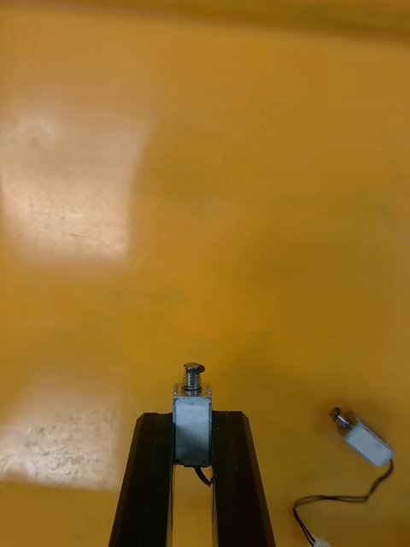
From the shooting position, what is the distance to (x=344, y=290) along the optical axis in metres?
0.150

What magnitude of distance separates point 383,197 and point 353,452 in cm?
11.9

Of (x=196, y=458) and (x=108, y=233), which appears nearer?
(x=196, y=458)

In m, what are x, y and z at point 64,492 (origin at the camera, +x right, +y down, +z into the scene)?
(-0.064, 0.110, 0.161)

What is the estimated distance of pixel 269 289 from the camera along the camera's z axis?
5.93 inches

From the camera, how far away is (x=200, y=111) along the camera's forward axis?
0.143 metres

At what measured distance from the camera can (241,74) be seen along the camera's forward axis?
141mm

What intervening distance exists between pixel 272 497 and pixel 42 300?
144 millimetres

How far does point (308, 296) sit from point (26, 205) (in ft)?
0.431

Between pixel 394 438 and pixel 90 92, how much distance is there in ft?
0.685

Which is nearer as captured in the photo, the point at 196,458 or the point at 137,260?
the point at 196,458

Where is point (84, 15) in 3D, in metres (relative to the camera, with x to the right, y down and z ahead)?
(-0.047, -0.105, 0.139)

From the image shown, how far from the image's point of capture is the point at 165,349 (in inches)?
6.04

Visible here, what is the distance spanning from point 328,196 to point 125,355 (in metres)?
0.115

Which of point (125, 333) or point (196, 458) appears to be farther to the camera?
point (125, 333)

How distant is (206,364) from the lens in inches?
6.06

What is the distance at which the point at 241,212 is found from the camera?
147mm

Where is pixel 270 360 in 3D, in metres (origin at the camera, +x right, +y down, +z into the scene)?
(0.034, 0.044, 0.154)

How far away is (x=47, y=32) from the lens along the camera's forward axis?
140mm

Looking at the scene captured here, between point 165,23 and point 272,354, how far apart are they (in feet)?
0.495

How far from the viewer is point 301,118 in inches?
5.64
